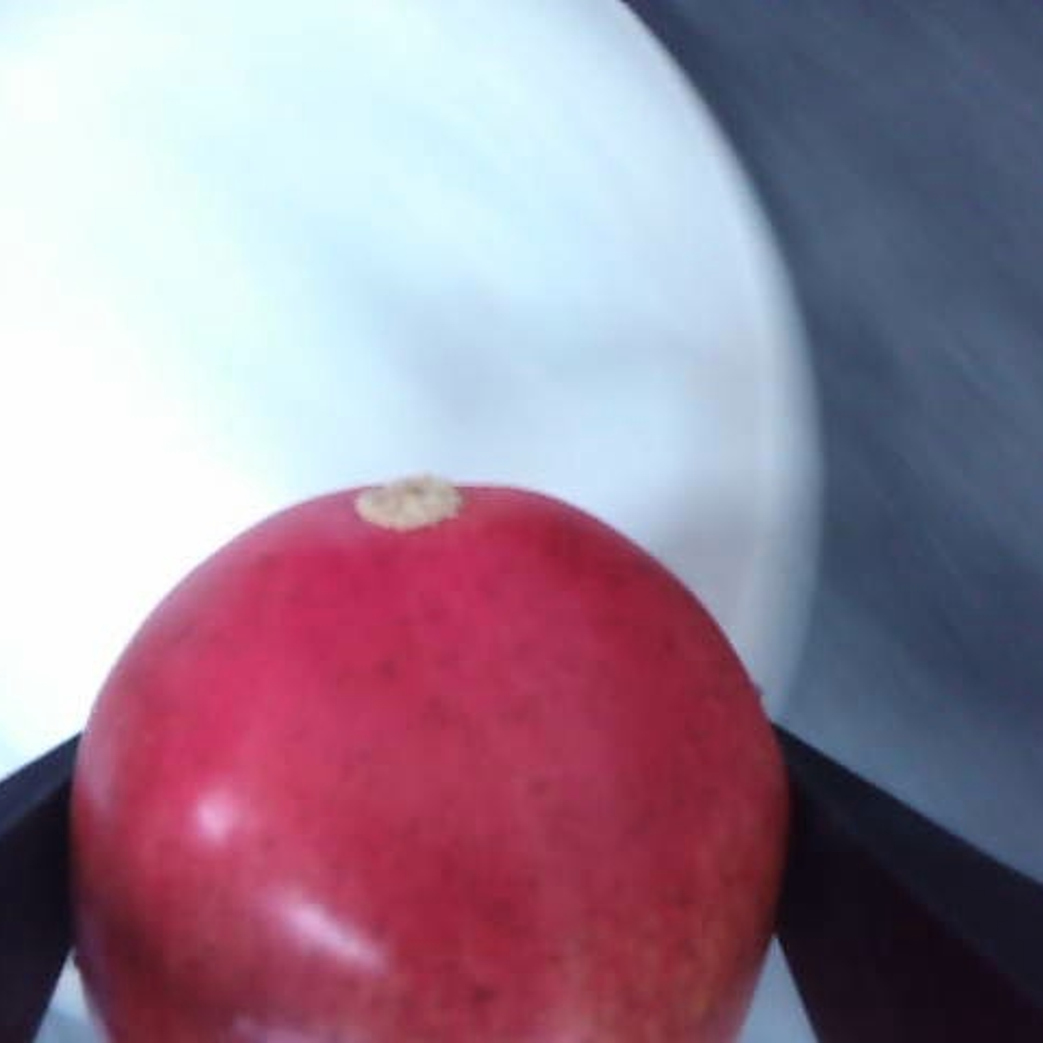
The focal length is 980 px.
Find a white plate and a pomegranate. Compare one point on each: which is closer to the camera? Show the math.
White plate: at (40, 350), depth ≈ 19.7 cm
Pomegranate: at (429, 761), depth ≈ 8.0 cm
Comparison: 8.0 < 19.7
Closer to the camera: pomegranate
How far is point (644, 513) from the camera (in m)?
0.180
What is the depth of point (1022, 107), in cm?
16.3
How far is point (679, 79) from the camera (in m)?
0.172
